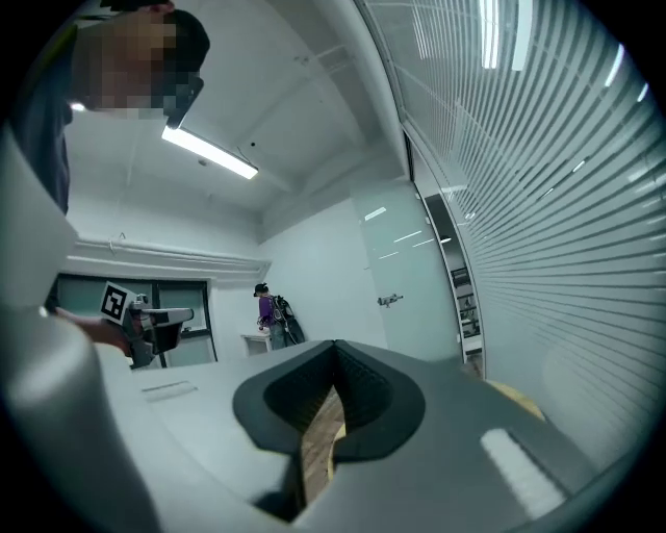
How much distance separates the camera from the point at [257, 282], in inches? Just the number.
124.2
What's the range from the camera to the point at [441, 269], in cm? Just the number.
156.6
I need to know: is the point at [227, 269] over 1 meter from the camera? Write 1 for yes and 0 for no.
1
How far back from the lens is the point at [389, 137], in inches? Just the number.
71.4
